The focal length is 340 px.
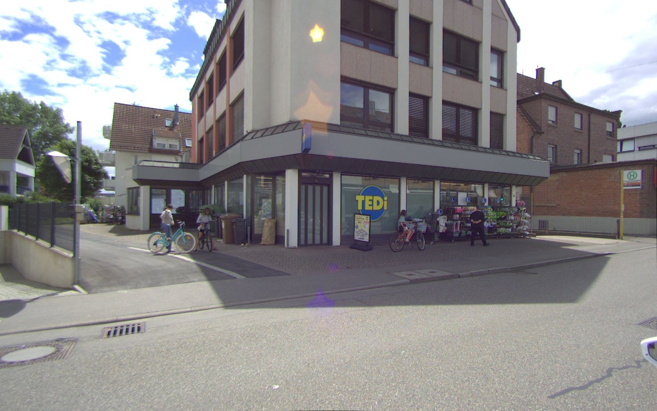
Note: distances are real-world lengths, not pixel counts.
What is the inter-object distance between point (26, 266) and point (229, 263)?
7529 millimetres

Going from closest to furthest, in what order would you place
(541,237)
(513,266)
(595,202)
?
(513,266) → (541,237) → (595,202)

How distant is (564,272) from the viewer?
8646 mm

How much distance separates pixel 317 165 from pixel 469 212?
6.62m

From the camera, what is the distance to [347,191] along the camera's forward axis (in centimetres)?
1235

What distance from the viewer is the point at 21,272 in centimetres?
1171

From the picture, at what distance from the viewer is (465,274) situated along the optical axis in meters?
8.56

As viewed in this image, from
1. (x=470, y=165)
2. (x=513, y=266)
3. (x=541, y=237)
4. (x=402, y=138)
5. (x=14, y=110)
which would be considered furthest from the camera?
(x=14, y=110)

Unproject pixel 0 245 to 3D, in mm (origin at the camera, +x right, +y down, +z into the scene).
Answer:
(-14297, 1547, 14556)

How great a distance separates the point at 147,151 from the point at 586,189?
38.7 meters

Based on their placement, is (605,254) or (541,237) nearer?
(605,254)

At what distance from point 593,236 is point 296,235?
1557cm

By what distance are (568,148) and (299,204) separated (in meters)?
26.9

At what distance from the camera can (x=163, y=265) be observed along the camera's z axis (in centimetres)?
787

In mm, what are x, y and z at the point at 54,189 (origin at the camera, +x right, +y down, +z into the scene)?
(-33290, -2116, 40516)

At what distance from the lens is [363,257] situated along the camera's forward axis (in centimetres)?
992

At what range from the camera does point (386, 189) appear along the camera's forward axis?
43.3 feet

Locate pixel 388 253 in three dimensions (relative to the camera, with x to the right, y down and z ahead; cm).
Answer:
(178, 137, 1051)

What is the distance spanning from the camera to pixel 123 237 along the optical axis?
15.5 metres

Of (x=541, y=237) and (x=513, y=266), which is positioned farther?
(x=541, y=237)

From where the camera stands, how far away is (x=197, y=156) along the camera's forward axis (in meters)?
24.3

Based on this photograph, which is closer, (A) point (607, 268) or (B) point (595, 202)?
(A) point (607, 268)

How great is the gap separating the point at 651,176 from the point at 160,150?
39.9 m
